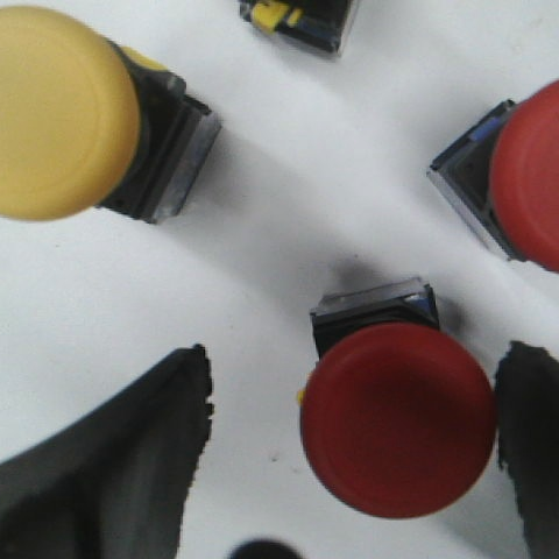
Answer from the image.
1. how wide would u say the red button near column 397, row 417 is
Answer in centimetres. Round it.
4 centimetres
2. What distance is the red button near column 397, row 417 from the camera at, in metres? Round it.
0.11 metres
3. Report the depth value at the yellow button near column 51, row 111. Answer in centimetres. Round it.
10 centimetres
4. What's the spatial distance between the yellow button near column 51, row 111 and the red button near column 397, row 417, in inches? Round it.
3 inches
